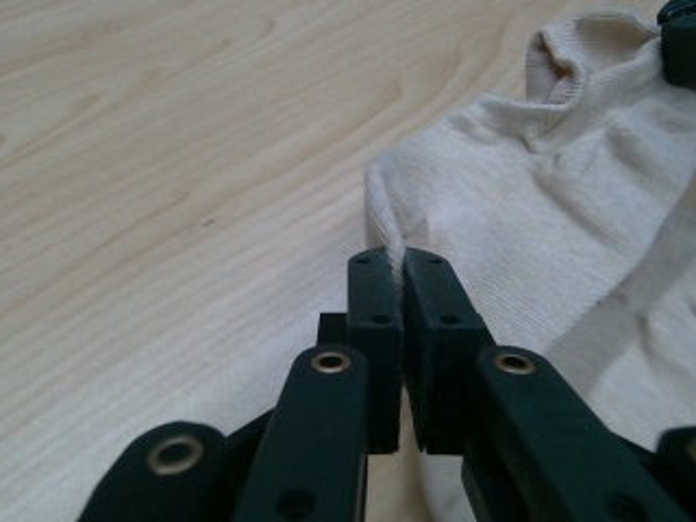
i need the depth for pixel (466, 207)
About 14.5 cm
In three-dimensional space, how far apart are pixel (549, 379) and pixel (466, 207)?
About 8.5 cm
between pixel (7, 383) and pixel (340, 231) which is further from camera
Pixel (340, 231)
